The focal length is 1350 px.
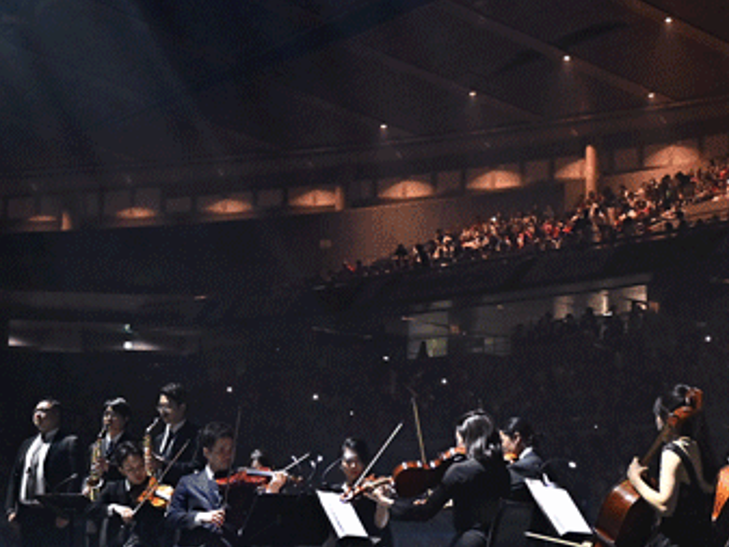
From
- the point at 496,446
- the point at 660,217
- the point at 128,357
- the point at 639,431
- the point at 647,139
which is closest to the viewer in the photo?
the point at 496,446

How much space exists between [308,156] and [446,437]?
1115 cm

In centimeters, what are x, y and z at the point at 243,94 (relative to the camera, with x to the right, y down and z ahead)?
(-187, -284, 2222)

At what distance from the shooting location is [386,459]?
13233 millimetres

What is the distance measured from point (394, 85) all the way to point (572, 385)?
10.1 meters

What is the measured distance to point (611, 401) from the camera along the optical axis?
1171cm

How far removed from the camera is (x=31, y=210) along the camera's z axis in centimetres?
2480

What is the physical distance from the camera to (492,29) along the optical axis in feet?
63.8

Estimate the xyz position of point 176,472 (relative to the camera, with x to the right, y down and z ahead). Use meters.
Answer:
(-1.08, 1.17, 8.04)

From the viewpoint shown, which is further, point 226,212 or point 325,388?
point 226,212

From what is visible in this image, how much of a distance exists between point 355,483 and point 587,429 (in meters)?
3.48

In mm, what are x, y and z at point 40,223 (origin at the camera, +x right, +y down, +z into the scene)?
(-5582, -832, 24717)

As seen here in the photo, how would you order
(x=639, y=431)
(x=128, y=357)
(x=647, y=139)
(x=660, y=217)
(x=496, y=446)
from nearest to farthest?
(x=496, y=446) < (x=639, y=431) < (x=660, y=217) < (x=128, y=357) < (x=647, y=139)

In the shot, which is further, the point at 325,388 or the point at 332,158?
the point at 332,158

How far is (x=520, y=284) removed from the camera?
49.1 ft

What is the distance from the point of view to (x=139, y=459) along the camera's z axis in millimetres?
8164

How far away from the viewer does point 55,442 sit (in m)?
9.00

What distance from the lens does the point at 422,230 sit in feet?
74.0

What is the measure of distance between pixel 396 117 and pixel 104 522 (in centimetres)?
1484

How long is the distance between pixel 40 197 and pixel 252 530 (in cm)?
1914

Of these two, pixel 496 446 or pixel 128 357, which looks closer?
pixel 496 446

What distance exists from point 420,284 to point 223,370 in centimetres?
288

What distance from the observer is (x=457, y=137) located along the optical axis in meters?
22.8
